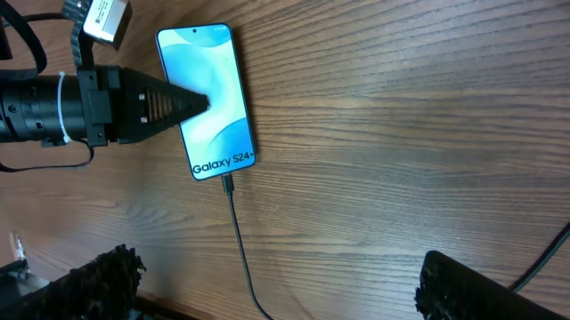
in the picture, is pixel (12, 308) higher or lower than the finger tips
lower

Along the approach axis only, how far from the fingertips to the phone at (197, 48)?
roughly 0.235 m

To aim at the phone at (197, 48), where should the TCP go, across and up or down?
0.087 m to the left / 0.052 m up

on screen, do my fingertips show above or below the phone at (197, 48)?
below

